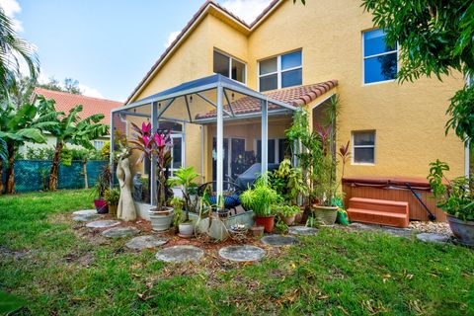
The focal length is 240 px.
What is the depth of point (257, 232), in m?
5.31
